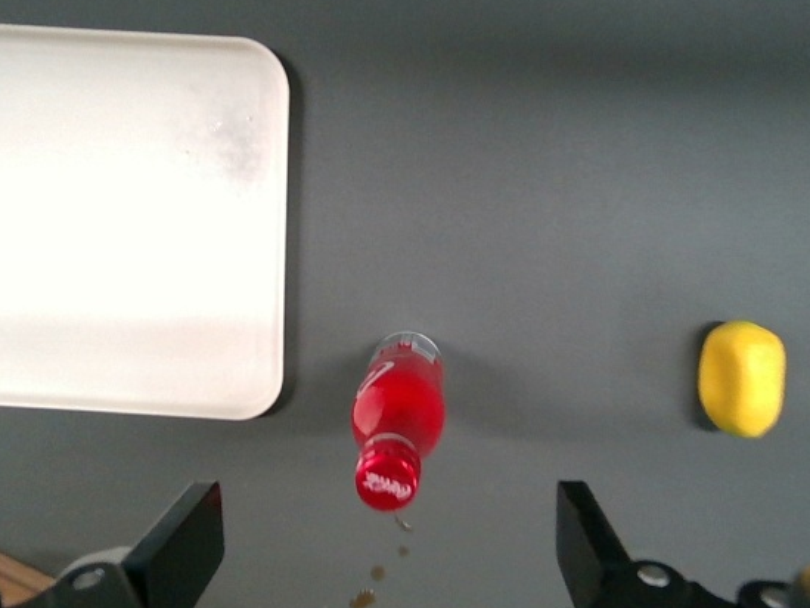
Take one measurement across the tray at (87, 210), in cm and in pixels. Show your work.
Actual size ≈ 27.2 cm
Edges: (107, 411), (115, 32)
Size in the image = √((115 − 107)² + (411 − 32)²) = 379 px
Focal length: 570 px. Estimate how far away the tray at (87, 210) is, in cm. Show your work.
Distance = focal length × actual size ÷ size in the image = 570 × 27.2 ÷ 379 = 40.9 cm
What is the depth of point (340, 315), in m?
0.41
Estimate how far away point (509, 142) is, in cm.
39.6
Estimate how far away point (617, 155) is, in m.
0.40
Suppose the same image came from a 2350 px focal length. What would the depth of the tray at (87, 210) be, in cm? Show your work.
Distance = focal length × actual size ÷ size in the image = 2350 × 27.2 ÷ 379 = 168.7 cm
